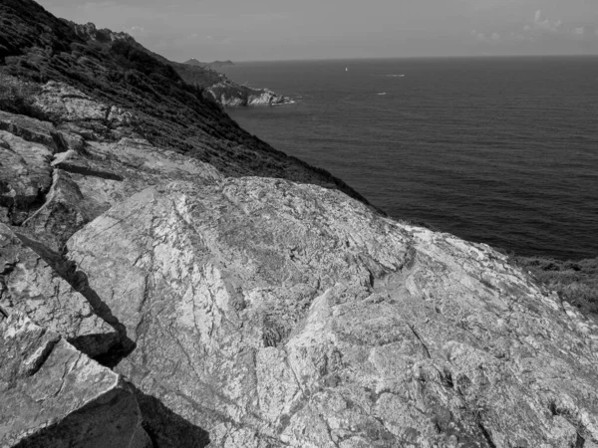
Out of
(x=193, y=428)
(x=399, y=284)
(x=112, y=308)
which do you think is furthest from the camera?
(x=399, y=284)

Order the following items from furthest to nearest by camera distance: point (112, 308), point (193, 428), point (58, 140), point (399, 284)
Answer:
1. point (58, 140)
2. point (399, 284)
3. point (112, 308)
4. point (193, 428)

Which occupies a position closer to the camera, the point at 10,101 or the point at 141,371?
the point at 141,371

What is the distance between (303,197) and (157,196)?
12.5 feet

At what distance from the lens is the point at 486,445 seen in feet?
21.4

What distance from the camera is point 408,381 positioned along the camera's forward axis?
716 centimetres

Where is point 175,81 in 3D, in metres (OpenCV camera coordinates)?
(-16.11, -18.72, 56.97)

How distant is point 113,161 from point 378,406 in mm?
12784

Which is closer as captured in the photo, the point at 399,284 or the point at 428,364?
the point at 428,364

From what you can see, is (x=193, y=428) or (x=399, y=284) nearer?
(x=193, y=428)

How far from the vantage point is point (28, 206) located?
1093 centimetres

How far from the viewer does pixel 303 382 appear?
7367mm

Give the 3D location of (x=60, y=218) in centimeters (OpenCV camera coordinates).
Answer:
(-587, -13, 1070)

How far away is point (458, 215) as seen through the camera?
59.8 meters

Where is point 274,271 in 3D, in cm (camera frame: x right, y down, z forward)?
(-55, 106, 976)

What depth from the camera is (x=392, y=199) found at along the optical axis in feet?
215

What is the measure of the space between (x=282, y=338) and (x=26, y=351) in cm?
418

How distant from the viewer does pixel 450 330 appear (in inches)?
346

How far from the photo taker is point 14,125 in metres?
14.3

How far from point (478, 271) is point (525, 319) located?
1.68 m

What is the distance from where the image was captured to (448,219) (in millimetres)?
58719

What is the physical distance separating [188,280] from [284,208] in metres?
3.28

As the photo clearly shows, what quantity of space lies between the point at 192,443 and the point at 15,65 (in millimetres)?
26765
